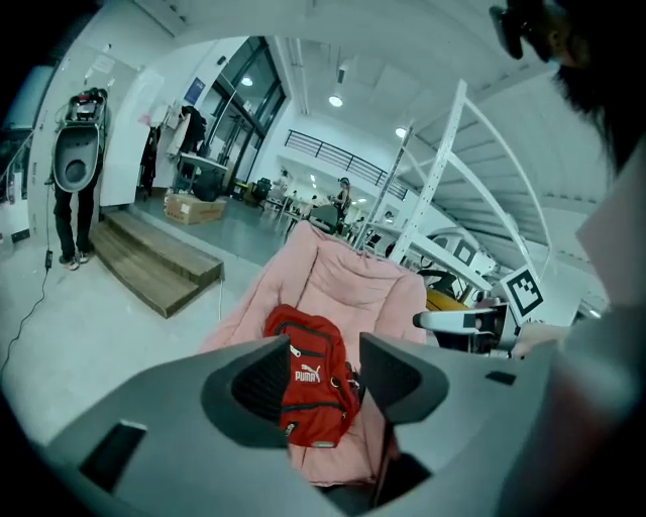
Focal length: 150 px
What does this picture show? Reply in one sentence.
A wide-angle view past a gripper's two jaws shows a red bag on a pink padded chair in a large, bright indoor workspace.
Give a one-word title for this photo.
Workshop
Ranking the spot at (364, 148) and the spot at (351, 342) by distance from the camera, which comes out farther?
I think the spot at (364, 148).
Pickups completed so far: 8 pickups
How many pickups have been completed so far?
8 pickups
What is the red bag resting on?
A pink padded chair
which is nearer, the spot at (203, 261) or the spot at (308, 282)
Closer: the spot at (308, 282)
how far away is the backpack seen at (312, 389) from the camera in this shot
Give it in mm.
Roughly 315mm from the viewpoint.
